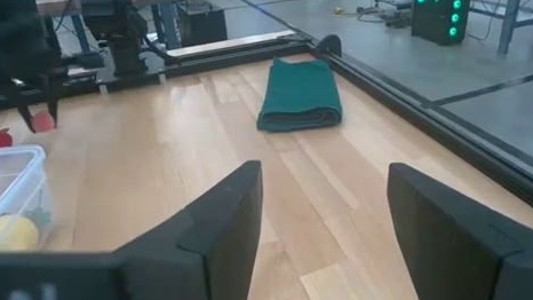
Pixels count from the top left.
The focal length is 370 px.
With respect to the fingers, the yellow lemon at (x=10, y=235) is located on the left.
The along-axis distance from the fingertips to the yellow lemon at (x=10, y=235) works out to 6.0 inches.
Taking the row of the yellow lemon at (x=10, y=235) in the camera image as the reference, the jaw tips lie above it.
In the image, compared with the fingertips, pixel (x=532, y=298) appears lower.
